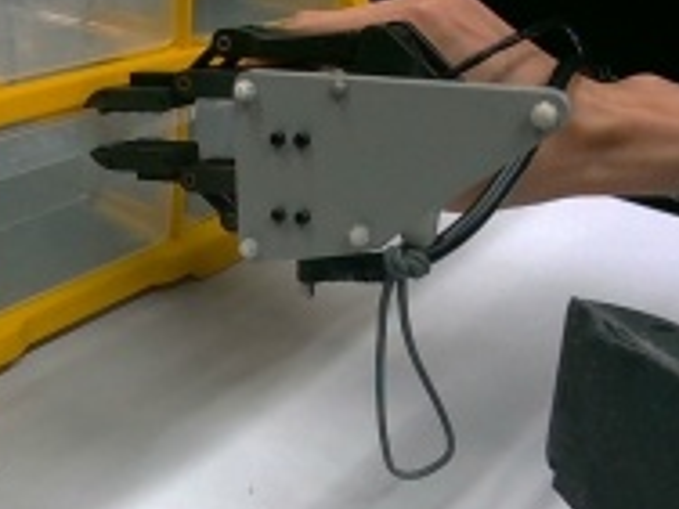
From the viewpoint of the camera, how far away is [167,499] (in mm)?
273

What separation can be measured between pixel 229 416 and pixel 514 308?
181 millimetres

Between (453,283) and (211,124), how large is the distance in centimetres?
16.6

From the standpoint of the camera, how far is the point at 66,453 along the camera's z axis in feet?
0.93

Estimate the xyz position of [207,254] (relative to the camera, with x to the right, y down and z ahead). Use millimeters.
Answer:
(-69, 0, 402)

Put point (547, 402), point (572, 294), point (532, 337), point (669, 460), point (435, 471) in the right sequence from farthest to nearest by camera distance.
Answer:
point (572, 294) > point (532, 337) > point (547, 402) > point (435, 471) > point (669, 460)

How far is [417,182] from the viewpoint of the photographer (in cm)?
20.5

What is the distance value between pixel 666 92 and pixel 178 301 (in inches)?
8.92

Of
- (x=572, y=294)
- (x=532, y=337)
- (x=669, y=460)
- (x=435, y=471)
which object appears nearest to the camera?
(x=669, y=460)

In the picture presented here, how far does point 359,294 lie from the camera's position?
421 mm

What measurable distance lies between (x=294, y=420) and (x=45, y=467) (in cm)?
10.2

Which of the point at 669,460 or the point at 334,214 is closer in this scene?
the point at 669,460

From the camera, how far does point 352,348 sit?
0.38 metres

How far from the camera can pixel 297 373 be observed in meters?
0.35

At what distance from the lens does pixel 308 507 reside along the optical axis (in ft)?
0.93

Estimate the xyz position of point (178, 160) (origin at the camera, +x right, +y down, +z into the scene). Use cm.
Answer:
(-6.4, -3.7, 30.9)

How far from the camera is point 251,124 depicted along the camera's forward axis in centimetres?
21.4

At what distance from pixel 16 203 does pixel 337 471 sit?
6.52 inches

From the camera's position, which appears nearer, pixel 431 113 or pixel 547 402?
pixel 431 113

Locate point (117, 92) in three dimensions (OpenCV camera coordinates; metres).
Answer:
(-0.085, -0.062, 0.293)

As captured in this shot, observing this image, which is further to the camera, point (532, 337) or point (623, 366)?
point (532, 337)

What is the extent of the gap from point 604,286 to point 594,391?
15.23 inches

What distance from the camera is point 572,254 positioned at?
498 millimetres
